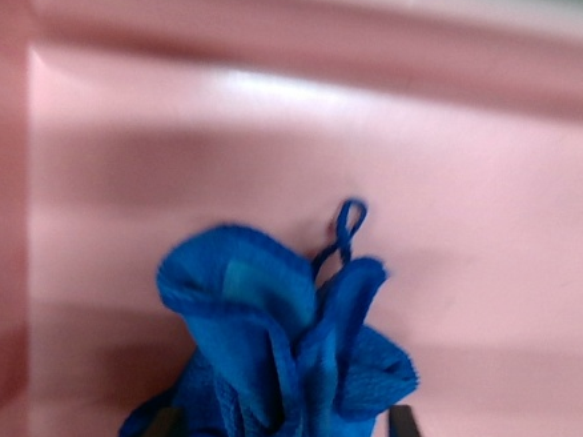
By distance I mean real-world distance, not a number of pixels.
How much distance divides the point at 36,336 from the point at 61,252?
3.8cm

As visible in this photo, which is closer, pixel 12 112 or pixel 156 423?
pixel 156 423

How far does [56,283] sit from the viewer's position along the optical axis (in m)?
0.207

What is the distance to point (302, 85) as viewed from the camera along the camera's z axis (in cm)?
19.2

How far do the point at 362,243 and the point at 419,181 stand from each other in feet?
0.108

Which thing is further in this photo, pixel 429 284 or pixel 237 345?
pixel 429 284

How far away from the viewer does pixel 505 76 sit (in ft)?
0.608

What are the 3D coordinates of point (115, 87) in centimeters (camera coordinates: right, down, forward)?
(-6.3, -4.7, 19.1)

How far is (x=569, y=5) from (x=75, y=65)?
0.181 m

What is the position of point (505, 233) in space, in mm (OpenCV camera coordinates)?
(87, 6, 206)

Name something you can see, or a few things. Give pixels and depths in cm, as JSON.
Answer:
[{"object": "pink bin", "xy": [530, 265], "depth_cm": 20.9}]

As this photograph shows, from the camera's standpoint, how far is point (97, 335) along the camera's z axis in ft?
0.695

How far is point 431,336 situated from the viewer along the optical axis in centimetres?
21.5

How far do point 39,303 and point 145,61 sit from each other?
0.104 meters

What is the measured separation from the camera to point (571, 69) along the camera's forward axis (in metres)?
0.181

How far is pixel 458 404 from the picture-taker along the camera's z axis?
0.730ft

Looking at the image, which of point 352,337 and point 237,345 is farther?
point 352,337

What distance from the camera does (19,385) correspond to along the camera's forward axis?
0.685 ft
